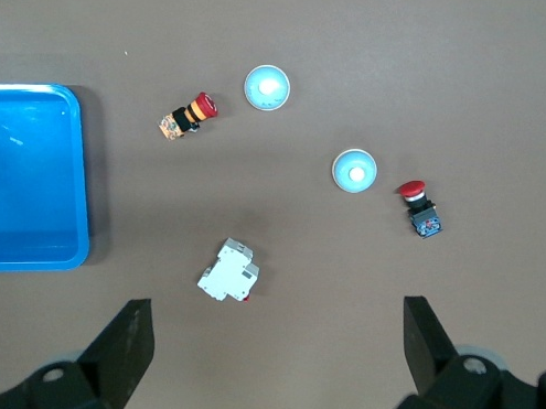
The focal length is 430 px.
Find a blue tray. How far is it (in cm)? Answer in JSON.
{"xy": [18, 175], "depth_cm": 61.9}
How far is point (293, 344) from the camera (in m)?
0.660
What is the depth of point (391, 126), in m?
0.621
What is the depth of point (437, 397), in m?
0.090
